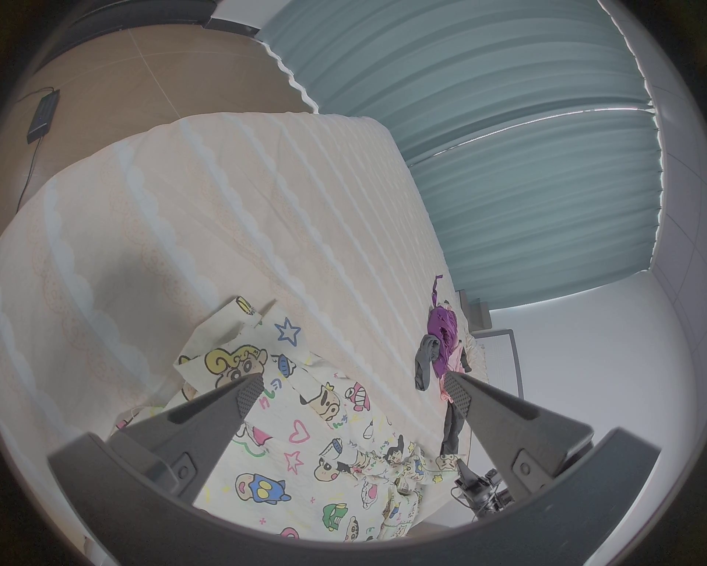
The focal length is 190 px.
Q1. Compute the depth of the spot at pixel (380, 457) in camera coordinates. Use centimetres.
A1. I'd estimate 24.4 cm.

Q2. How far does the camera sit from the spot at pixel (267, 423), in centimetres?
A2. Somewhere near 12.1 cm.

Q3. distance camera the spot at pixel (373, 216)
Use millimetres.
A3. The depth is 415 mm.

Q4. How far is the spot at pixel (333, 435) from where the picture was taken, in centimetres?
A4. Looks like 16.8 cm.

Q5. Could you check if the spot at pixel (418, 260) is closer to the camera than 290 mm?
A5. no

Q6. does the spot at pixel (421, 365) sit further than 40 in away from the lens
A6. no

